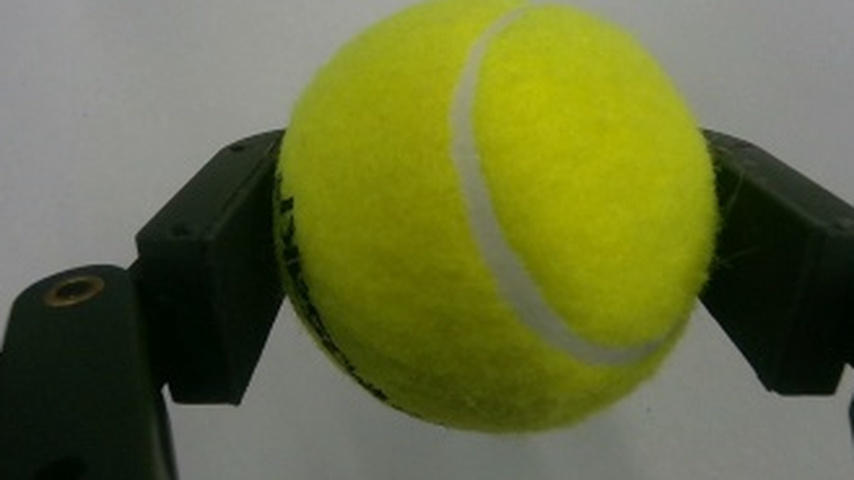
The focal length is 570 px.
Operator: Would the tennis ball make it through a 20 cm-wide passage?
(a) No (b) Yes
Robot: b
